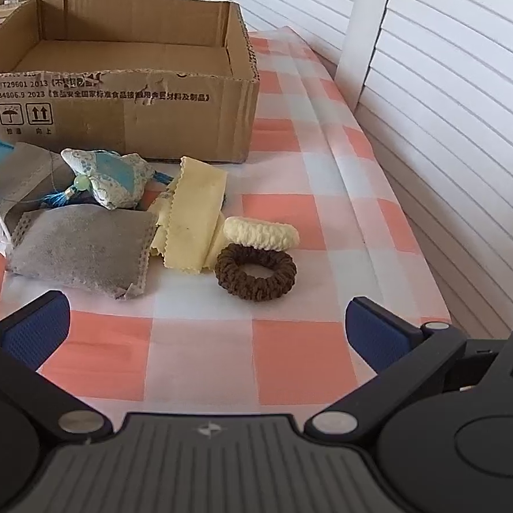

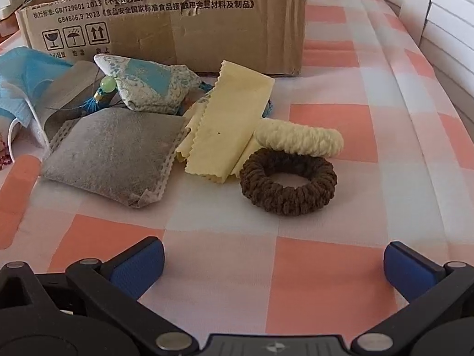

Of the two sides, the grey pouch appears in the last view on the left.
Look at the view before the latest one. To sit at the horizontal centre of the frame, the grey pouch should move right.
